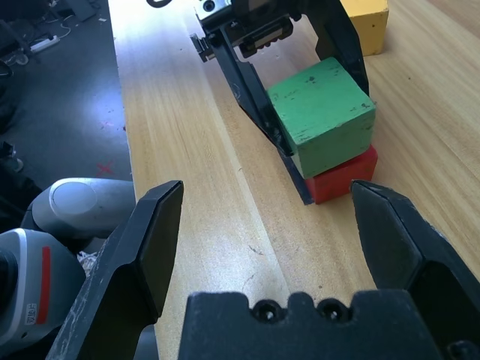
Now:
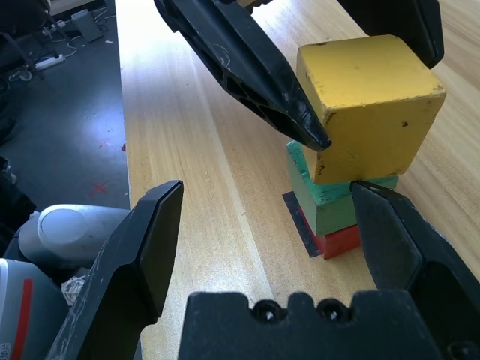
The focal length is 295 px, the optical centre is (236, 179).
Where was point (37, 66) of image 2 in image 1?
[33, 49]
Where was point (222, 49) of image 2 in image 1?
moved
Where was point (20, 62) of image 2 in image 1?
[15, 46]
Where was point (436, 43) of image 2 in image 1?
moved
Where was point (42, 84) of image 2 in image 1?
[39, 67]
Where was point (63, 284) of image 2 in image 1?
[76, 255]
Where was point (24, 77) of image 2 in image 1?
[20, 61]
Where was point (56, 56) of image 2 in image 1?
[50, 38]
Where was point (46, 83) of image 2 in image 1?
[43, 66]
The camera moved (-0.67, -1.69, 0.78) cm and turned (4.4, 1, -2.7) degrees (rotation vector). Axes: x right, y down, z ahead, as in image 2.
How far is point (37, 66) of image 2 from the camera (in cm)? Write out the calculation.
Same point in image 1: (33, 49)
Lens distortion: small
Corrected for the turn = (33, 49) rotated by (-4.4, -1, 2.7) degrees = (38, 65)
Disparity in x = 38 - 37 = 1 px, too small to triangulate
Depth ~ 219.7 cm
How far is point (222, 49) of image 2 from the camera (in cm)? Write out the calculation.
Same point in image 1: it moved, so can't triangulate
Depth ~ 9.6 cm
